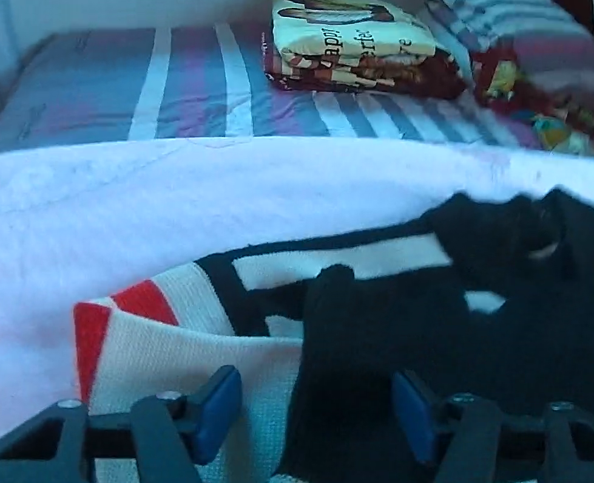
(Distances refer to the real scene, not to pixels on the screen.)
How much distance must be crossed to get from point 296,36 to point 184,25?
2.005 feet

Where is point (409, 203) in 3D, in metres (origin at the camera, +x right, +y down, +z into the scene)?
(0.064, -0.022, 0.250)

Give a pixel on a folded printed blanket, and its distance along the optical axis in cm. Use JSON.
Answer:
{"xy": [355, 40], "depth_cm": 97.8}

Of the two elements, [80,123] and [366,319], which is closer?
[366,319]

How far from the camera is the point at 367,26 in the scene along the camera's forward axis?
106.4cm

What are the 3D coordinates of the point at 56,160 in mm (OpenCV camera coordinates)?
(-155, -54, 257)

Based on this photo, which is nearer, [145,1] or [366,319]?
[366,319]

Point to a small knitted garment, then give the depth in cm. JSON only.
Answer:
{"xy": [185, 344], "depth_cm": 14.4}

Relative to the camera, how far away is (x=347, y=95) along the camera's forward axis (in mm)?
1012

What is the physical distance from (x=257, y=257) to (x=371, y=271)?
0.049 meters

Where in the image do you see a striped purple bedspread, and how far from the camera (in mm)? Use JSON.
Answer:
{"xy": [185, 82], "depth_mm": 1007}

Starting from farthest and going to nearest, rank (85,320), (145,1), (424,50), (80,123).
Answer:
1. (145,1)
2. (424,50)
3. (80,123)
4. (85,320)

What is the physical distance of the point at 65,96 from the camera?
3.050ft

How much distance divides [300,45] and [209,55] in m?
0.323

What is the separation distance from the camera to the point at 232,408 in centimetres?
12.5

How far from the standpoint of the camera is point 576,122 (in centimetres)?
105.4

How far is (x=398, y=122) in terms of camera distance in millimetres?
936

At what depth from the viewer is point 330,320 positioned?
0.491ft

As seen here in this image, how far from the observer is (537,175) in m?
0.295

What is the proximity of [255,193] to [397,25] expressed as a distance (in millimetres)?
1037
